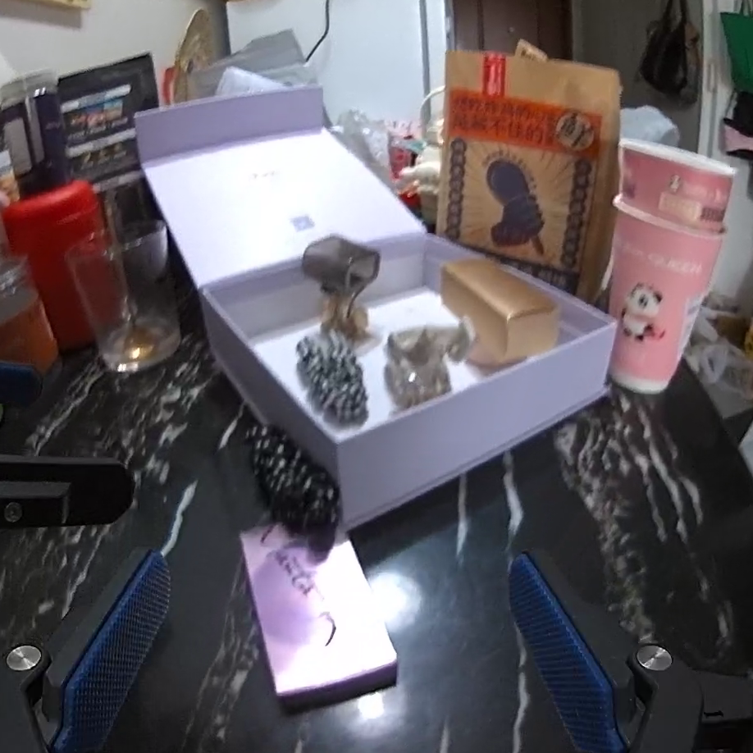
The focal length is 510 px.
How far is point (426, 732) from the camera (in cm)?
17.0
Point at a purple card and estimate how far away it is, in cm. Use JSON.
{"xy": [329, 646], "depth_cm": 19.0}
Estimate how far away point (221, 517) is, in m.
0.271
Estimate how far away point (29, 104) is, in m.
0.321
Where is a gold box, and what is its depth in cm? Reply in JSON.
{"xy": [515, 321], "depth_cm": 30.6}
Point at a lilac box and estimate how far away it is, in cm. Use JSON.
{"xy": [251, 180], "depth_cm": 46.6}
